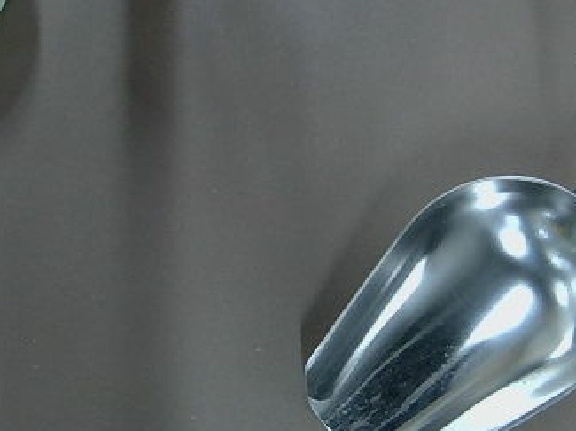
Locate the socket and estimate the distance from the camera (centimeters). I don't see a socket.
Find the metal scoop. Give the pixel, then the depth in centimeters. 474,325, 37 centimetres
Kindly provide the distance between the spot at 195,235 and the spot at 96,119. Round it. Just about 7 centimetres.
More than 17 centimetres between the camera and the spot at 128,424? (Y/N) Y
